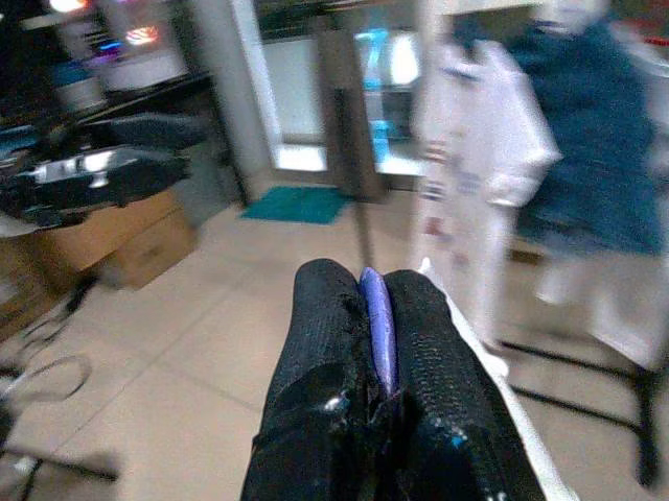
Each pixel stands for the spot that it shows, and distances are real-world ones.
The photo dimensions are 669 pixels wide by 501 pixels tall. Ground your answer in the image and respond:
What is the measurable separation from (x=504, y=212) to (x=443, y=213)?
199 millimetres

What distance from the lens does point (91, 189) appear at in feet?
0.79

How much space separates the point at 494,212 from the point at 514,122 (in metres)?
0.17

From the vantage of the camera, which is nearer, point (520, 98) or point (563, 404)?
point (520, 98)

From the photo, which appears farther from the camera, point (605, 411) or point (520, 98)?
point (605, 411)

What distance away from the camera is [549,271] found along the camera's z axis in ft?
2.99

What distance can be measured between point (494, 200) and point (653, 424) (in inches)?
24.32

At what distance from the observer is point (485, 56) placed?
72.5 cm

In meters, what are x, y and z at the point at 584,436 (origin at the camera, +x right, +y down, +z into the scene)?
(0.534, 0.412, 0.889)

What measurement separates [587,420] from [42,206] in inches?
42.23

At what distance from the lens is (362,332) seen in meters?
0.07

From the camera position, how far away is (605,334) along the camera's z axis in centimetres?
84.9

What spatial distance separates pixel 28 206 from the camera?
245mm

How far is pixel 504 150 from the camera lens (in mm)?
689

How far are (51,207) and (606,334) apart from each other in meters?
0.96

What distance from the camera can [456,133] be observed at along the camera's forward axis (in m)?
0.81

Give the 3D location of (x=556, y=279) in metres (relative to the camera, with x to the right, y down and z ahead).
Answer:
(0.482, 0.073, 0.908)

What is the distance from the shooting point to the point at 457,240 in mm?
906

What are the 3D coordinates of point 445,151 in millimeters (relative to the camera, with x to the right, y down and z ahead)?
(230, -199, 875)

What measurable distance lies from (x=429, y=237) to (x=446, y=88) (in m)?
0.37
